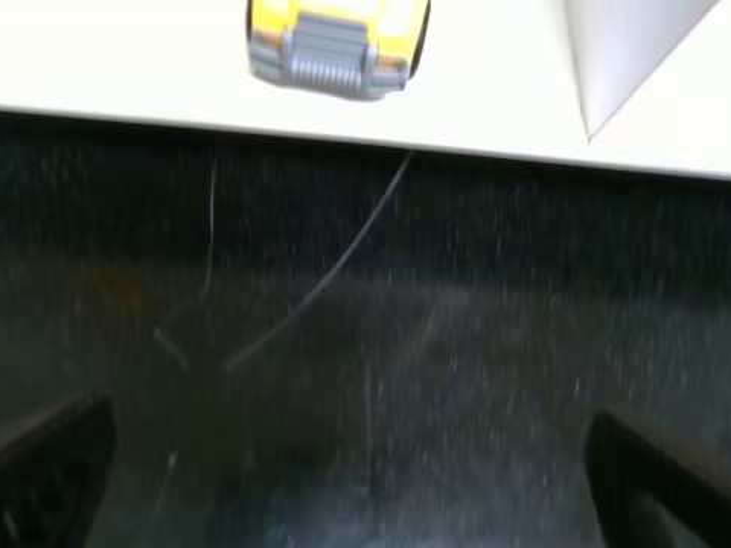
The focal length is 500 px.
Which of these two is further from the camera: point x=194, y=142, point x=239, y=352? point x=194, y=142
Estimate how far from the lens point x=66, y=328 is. 23.1cm
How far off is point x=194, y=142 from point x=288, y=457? 18.3cm
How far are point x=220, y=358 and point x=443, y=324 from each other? 11.4cm
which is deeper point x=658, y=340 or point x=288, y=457 point x=658, y=340
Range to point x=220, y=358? 23.6cm
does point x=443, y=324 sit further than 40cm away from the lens no
